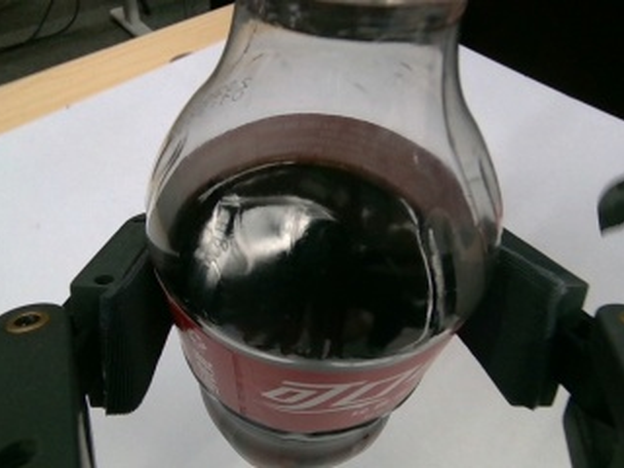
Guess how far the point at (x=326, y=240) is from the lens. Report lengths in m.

approximately 0.066 metres

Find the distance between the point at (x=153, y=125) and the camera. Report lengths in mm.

approximately 352 millimetres

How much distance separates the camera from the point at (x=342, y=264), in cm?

approximately 6.6 centimetres

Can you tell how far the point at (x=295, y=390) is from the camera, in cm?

approximately 7.5 centimetres

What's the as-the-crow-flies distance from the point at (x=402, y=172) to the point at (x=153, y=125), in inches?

approximately 13.1 inches

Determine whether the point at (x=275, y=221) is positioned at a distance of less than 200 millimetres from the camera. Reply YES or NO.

YES

